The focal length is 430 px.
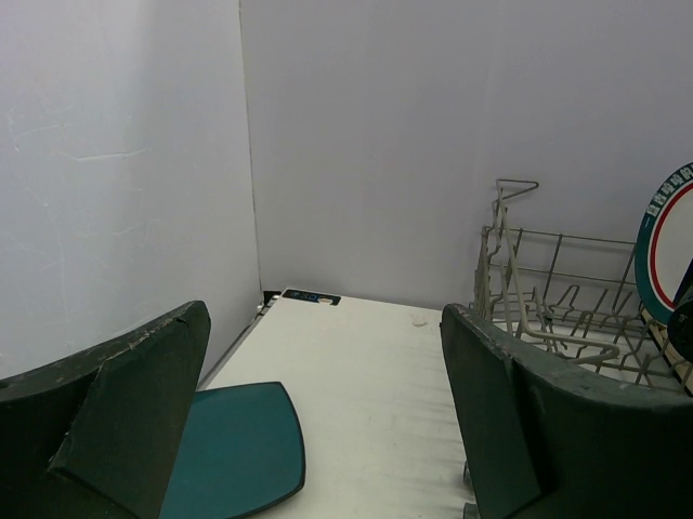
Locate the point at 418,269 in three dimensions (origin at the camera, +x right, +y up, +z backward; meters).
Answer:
(0.143, -0.011, -0.761)

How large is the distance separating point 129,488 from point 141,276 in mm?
441

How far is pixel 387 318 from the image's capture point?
0.75 m

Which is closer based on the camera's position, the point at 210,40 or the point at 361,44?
the point at 210,40

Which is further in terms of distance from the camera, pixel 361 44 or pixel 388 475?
pixel 361 44

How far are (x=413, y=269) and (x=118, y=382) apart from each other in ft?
2.29

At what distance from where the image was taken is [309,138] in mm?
705

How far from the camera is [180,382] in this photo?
0.407ft

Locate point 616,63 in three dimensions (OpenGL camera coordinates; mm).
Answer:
(373, 269, -563)

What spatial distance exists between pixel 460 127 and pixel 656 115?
259 mm

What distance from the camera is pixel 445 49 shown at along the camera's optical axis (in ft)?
1.98

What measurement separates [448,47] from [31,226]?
1.831ft

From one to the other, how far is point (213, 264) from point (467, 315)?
1.898ft

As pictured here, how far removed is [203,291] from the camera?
0.64 m

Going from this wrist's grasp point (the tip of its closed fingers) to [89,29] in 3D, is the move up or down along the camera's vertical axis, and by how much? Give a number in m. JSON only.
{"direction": "up", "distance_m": 0.230}

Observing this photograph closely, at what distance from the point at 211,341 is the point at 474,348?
62.1cm

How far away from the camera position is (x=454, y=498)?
17.35 inches

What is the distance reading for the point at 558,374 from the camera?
0.267 feet

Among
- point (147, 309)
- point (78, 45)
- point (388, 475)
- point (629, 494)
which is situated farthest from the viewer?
point (147, 309)

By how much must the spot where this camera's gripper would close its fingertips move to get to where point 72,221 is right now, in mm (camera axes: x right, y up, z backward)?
(-241, 56, -240)

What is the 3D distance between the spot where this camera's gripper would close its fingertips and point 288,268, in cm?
68.2

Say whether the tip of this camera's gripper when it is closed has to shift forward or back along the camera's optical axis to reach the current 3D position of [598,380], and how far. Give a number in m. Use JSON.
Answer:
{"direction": "back", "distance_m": 0.069}

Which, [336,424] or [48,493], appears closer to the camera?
[48,493]

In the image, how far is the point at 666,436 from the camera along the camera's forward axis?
48mm

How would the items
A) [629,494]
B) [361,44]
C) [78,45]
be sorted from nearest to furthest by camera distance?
[629,494]
[78,45]
[361,44]

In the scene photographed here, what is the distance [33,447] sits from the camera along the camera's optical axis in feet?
0.22

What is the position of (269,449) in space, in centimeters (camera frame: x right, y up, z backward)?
(-7.8, -20.8, -47.4)
